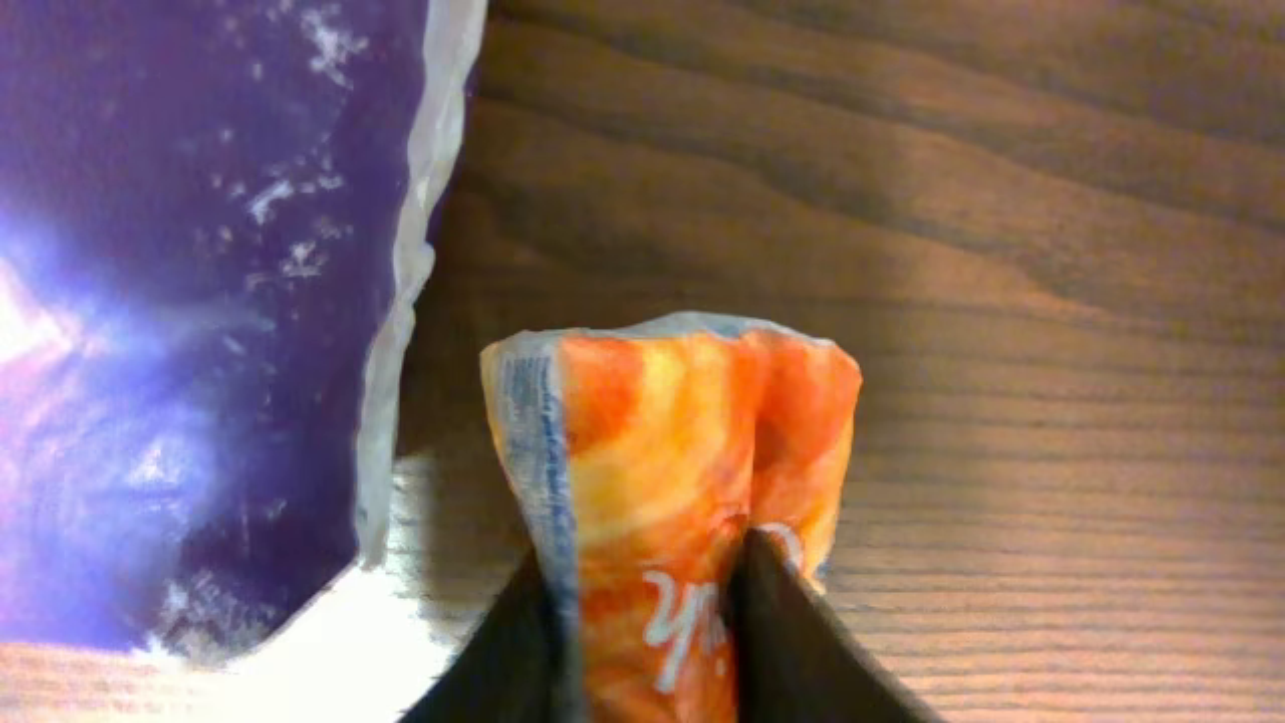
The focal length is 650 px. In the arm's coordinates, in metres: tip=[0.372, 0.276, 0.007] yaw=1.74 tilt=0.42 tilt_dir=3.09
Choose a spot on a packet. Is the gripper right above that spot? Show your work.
Packet: pixel (671, 420)
Where the gripper would land: (635, 597)
Gap right in the picture ≈ 0.002 m
Gap up in the picture ≈ 0.028 m
Picture right, in the arm's axes = (cos(yaw), sin(yaw)) = (cos(1.74), sin(1.74)) = (-0.168, 0.986)
Picture up, in the arm's axes = (-sin(yaw), cos(yaw)) = (-0.986, -0.168)
Move = gap right × picture right + gap up × picture up = 0.002 × (-0.168, 0.986) + 0.028 × (-0.986, -0.168) = (-0.028, -0.003) m
Goal = tip + move = (0.372, 0.276) + (-0.028, -0.003) = (0.344, 0.273) m
Distance to move = √((-0.028)² + (-0.003)²) = 0.028 m
Lined up (within 0.02 m)? 0.028 ≥ 0.02, so no
